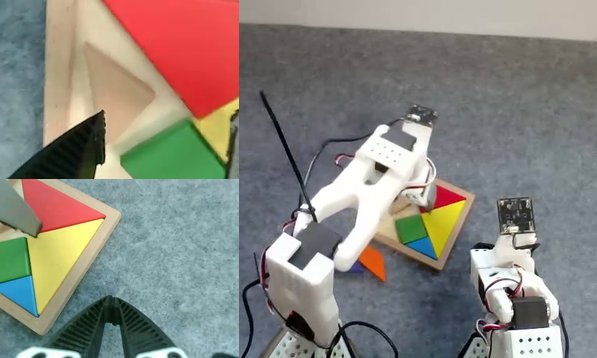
**Question:** Depth check: which is nearer the camera, the red triangle at (215, 49) or the green square at (173, 165)?
**Answer:** The red triangle is in front.

**Question:** Depth check: which is nearer the camera, the surface at (37, 144) or the square wooden tray at (61, 46)?
**Answer:** The square wooden tray at (61, 46) is in front.

**Question:** Depth of the pale tan triangle at (117, 90) from the viewer?
**Answer:** It's roughly 5.2 inches from the lens.

**Question:** Checking: how far is the surface at (208, 22) from my camera right now?
**Answer:** Close to 4.5 inches.

**Question:** distance camera the surface at (160, 91)
**Answer:** It's 5.2 inches away.

